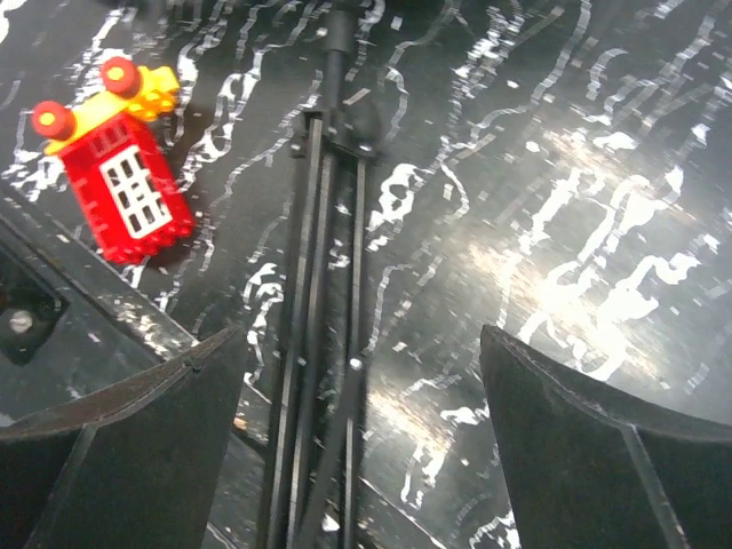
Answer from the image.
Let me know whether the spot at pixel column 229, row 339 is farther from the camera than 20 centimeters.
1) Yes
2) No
2
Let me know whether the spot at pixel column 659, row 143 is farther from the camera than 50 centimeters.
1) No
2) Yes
1
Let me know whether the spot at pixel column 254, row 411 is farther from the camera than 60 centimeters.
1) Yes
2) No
2
